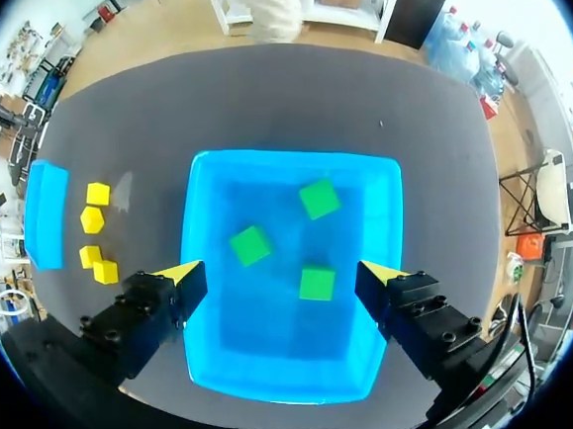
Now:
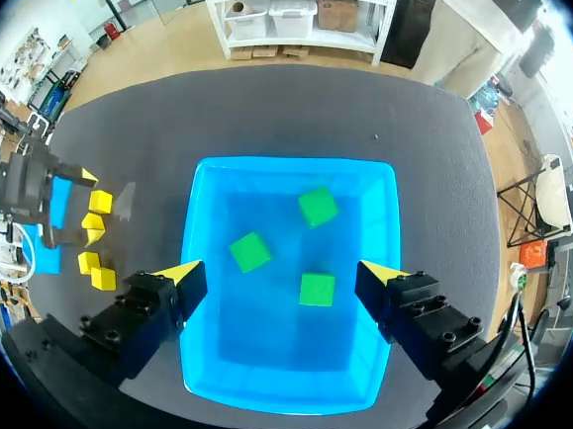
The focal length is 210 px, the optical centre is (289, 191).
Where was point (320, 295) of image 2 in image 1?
[319, 289]
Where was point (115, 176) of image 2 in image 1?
[112, 166]
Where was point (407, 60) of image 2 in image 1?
[412, 40]
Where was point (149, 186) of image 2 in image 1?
[147, 177]
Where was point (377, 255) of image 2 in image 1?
[378, 252]
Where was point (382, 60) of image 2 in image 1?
[386, 38]
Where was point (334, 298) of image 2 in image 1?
[334, 292]
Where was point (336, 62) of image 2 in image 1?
[339, 39]
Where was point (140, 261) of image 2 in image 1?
[140, 253]
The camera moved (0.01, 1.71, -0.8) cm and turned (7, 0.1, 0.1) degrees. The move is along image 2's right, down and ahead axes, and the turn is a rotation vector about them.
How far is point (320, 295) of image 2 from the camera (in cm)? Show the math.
Match in image 1: (319, 289)
Lens distortion: too large to triangulate
Estimated depth ≈ 18.0 cm
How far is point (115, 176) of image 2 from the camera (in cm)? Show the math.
Match in image 1: (112, 166)
Lens distortion: too large to triangulate
Estimated depth ≈ 26.1 cm
